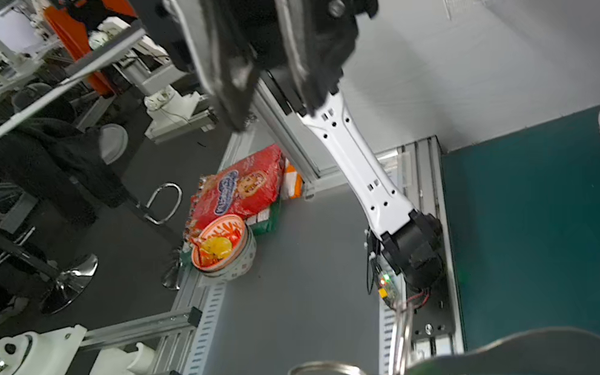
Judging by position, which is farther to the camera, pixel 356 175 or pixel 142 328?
pixel 142 328

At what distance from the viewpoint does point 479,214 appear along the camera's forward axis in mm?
681

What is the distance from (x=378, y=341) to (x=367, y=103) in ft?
1.41

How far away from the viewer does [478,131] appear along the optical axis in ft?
2.63

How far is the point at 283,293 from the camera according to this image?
2.626ft

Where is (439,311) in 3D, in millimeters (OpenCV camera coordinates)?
(218, 178, 602)

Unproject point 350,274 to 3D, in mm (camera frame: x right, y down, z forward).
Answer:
(98, 145, 744)

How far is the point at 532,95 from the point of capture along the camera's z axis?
729 millimetres

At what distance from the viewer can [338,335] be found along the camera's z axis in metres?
0.68

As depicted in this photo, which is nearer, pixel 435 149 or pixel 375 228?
pixel 375 228

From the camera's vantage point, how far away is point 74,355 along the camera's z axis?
3.220ft

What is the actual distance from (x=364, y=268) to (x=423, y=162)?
0.814 feet

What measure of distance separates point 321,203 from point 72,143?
1.53m

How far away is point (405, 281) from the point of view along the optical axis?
2.034 ft

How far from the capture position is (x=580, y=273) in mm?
525

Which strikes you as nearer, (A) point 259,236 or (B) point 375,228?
(B) point 375,228

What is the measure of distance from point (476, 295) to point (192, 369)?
20.34 inches

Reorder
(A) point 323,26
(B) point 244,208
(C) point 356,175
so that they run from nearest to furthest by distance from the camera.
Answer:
(A) point 323,26
(C) point 356,175
(B) point 244,208

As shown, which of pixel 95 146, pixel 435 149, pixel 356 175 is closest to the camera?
pixel 356 175

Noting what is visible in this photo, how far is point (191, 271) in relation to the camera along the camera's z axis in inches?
38.90

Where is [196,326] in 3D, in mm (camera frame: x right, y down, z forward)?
(-187, 248, 863)

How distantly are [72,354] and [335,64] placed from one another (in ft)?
3.32

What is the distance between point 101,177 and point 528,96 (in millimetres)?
1802
